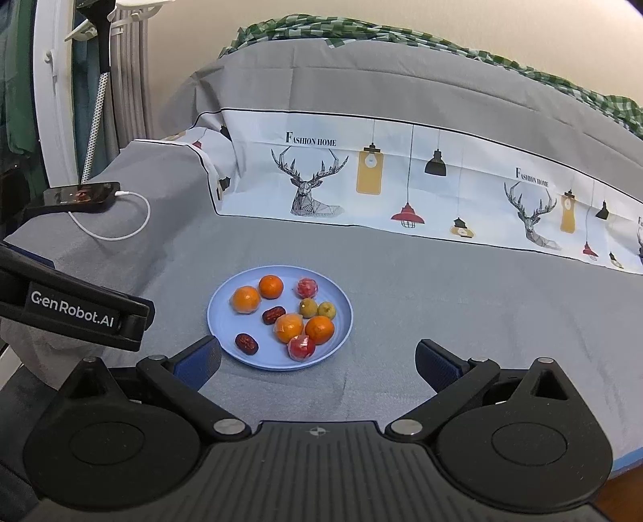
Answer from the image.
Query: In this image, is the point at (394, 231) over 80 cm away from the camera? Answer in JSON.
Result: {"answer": false}
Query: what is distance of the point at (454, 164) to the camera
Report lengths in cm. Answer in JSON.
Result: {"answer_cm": 66.6}
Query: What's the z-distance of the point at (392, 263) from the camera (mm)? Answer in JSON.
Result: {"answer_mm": 542}
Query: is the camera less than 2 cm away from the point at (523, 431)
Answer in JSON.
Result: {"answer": false}
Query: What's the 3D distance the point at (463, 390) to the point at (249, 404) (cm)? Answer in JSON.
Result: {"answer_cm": 28.9}
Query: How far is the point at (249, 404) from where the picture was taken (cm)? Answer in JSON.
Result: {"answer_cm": 30.6}
